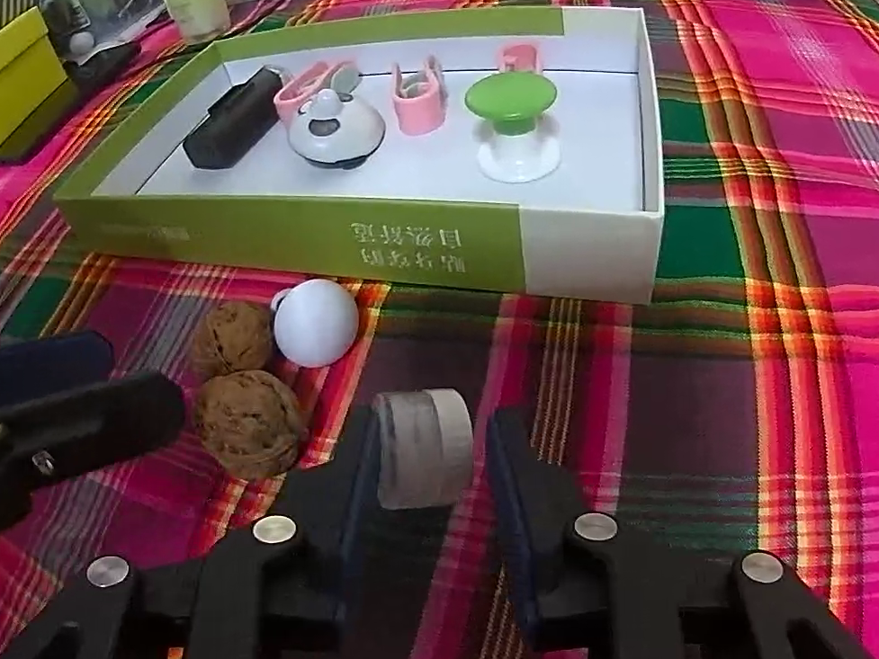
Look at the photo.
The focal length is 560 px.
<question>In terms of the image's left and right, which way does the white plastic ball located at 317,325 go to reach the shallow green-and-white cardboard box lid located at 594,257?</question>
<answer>right</answer>
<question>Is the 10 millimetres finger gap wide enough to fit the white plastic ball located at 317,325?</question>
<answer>no</answer>
